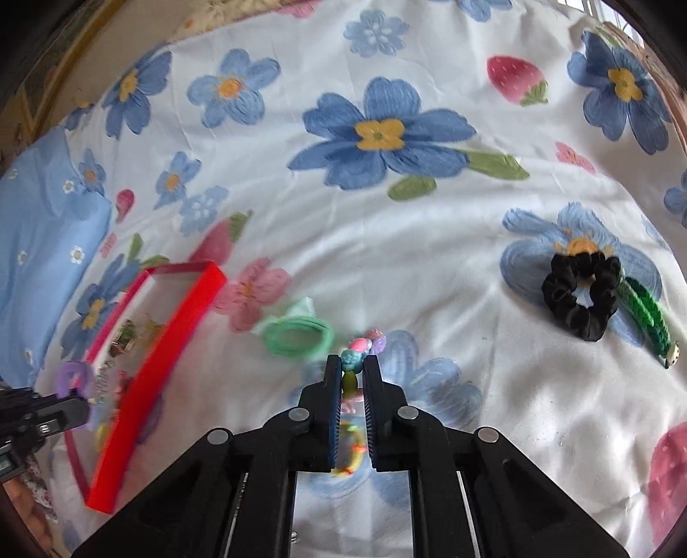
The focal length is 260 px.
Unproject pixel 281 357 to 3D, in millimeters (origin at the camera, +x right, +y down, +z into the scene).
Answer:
(-47, 44, 178)

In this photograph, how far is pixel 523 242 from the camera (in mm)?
176

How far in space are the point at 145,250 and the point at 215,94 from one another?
320 millimetres

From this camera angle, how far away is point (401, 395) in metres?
0.090

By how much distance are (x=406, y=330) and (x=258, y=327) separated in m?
0.100

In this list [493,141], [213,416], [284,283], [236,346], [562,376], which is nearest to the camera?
[562,376]

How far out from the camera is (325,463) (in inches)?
2.54

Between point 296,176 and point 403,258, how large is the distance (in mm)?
231

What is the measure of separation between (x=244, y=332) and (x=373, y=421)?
0.158m

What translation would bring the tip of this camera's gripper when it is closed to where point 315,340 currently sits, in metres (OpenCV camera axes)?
(-0.023, -0.006, 0.042)

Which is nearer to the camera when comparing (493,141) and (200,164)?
(493,141)

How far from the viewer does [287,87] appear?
34.3 cm

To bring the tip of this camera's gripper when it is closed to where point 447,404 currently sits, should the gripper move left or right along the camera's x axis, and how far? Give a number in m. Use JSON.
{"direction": "right", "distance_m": 0.053}

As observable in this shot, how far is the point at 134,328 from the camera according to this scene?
261 mm

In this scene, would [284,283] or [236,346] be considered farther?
[284,283]

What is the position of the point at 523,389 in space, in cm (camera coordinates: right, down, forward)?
(9.8, 5.3, 11.7)

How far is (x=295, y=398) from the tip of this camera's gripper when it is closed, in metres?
0.051

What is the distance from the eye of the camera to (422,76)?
0.314 m

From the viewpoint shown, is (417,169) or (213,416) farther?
(417,169)

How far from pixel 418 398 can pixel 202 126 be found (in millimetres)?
553

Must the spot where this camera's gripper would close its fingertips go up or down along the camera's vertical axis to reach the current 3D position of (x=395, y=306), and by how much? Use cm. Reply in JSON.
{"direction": "up", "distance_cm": 2.8}

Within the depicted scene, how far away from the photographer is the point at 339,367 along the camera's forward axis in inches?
4.28

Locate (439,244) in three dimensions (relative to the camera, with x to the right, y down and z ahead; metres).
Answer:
(0.072, -0.040, 0.200)

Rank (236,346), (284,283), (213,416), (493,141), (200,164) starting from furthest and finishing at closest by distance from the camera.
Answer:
(200,164) > (493,141) > (284,283) > (236,346) > (213,416)

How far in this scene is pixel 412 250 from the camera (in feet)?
0.661

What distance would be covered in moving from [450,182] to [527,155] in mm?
146

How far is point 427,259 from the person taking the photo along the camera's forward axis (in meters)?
0.191
